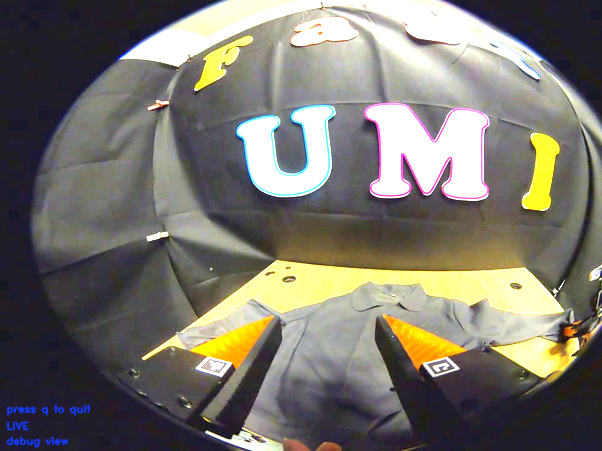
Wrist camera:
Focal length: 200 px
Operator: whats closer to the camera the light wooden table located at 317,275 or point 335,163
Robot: Point 335,163.
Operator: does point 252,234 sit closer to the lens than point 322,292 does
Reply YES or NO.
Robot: NO.
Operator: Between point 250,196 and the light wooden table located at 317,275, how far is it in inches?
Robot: 16.2 inches.
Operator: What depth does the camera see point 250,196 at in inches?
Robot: 28.4 inches.
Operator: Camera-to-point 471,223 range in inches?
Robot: 17.4 inches.
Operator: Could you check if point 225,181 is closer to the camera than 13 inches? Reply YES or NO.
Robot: NO.
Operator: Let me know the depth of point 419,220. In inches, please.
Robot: 20.5 inches.
